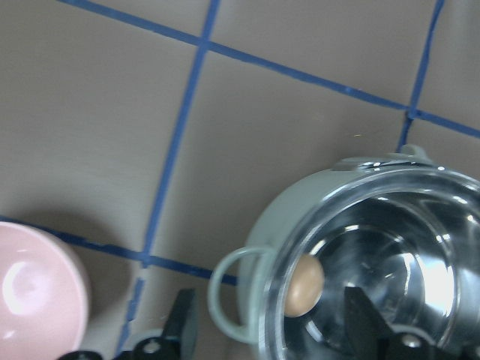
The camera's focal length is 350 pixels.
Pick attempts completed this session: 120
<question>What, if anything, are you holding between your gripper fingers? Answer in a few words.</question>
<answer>Nothing is being held.</answer>
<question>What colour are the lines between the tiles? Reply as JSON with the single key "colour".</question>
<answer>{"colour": "blue"}</answer>
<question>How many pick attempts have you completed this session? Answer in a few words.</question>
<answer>120 pick attempts</answer>
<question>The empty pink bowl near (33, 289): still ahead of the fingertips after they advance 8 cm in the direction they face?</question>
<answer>Yep</answer>
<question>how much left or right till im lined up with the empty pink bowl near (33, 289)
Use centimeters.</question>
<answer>Left 22.9 cm</answer>
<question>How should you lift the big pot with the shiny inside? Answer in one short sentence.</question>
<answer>Hold it by its side handles and keep it level so the object inside doesn't roll out.</answer>
